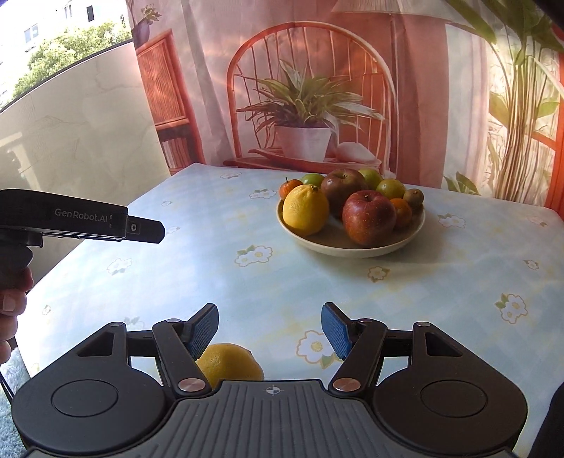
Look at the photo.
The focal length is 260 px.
Distance between the loose lemon located at (229,365) and the tablecloth located at (212,282) please
About 14.8cm
Work out how far point (453,165) is from the camera's viewpoint.
About 44.7cm
Looking at this photo, what's the depth of point (138,337)?
About 8.1cm
